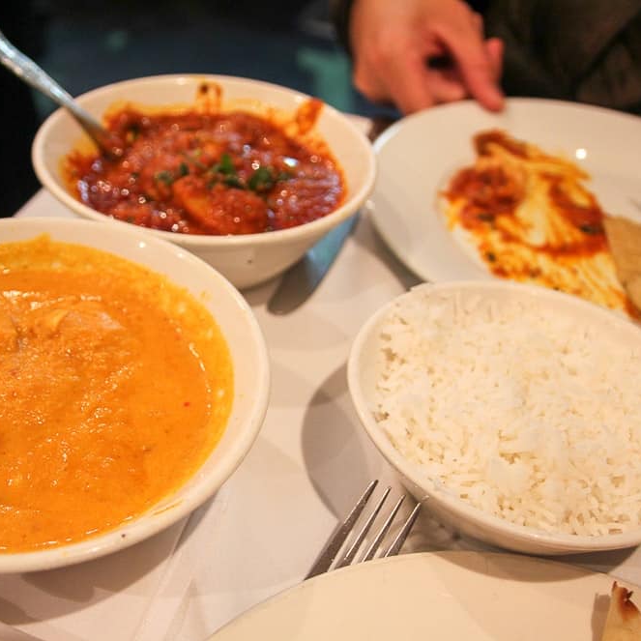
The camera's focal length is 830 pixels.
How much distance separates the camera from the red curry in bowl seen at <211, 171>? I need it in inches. 14.5
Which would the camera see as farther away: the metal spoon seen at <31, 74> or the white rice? metal spoon
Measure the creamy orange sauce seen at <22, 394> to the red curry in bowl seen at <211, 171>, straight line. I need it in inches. 5.9
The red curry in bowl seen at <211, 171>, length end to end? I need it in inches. 5.0
